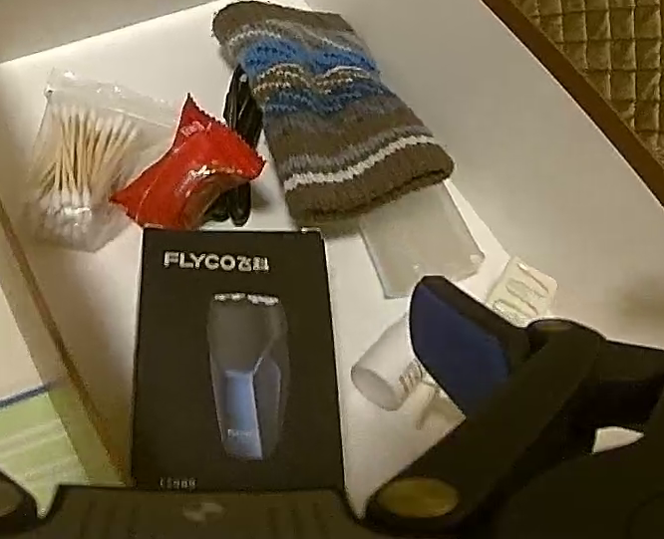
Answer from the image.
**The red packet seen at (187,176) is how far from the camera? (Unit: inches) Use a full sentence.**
Measured from the camera, the red packet seen at (187,176) is 12.6 inches away.

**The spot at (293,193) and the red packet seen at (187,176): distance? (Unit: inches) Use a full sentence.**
The 3D distance between the spot at (293,193) and the red packet seen at (187,176) comes to 1.9 inches.

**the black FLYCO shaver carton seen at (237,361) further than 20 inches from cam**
No.

